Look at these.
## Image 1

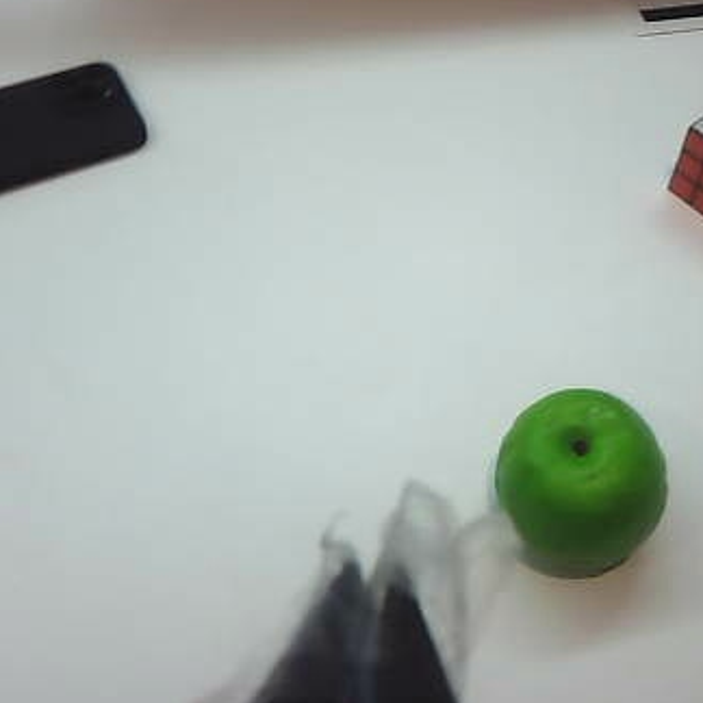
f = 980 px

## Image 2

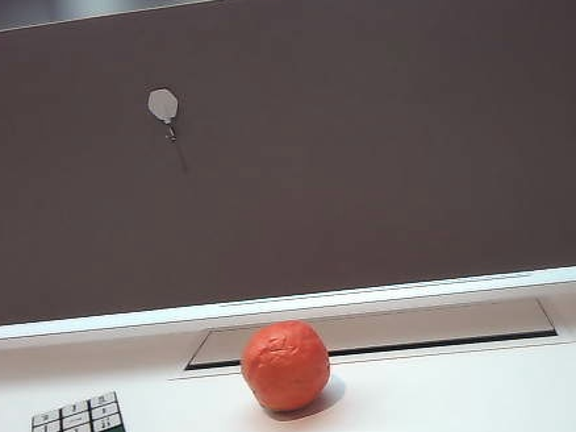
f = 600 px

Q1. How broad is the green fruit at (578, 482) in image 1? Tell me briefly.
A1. 7.6 centimeters, roughly.

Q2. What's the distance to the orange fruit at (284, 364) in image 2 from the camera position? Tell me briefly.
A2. Looks like 46.7 centimeters.

